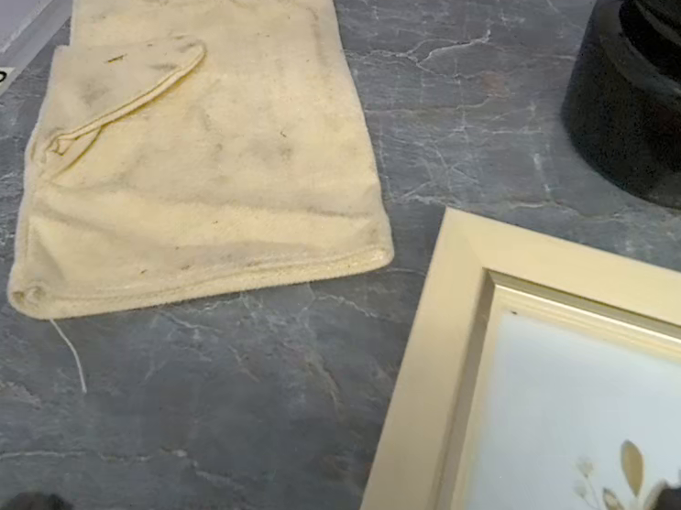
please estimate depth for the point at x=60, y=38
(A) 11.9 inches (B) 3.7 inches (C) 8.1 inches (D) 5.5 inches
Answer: (A)
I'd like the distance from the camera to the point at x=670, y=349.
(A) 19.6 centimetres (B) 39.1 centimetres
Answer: (A)
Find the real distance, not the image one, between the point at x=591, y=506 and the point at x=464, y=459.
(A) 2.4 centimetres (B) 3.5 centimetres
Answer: (B)
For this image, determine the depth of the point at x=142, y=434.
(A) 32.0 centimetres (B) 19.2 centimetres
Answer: (B)
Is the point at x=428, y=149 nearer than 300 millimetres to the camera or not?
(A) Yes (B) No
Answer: (A)
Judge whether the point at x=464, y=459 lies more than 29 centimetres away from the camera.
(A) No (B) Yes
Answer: (A)
